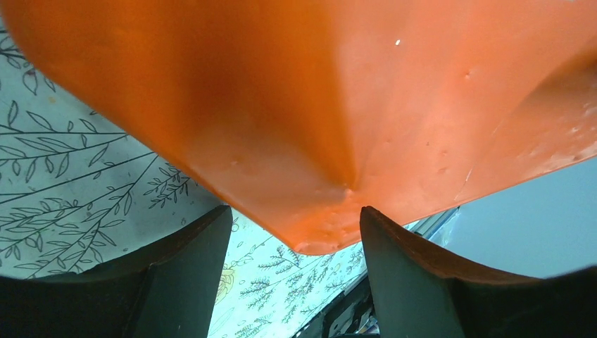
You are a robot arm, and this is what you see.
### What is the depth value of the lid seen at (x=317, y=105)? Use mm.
Depth: 120 mm.

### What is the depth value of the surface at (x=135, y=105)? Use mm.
Depth: 95 mm.

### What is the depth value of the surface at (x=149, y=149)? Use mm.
Depth: 110 mm.

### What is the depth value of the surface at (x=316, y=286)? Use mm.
Depth: 259 mm.

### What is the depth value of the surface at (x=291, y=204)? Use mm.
Depth: 153 mm.

